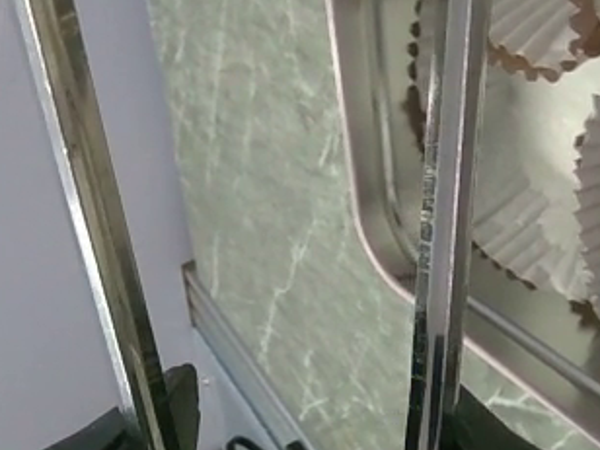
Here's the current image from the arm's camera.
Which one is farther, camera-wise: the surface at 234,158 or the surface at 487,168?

That would be the surface at 234,158.

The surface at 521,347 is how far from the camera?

18 cm or so.

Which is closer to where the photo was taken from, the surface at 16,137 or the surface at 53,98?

The surface at 53,98 sits closer.

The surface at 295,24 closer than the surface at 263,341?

Yes.

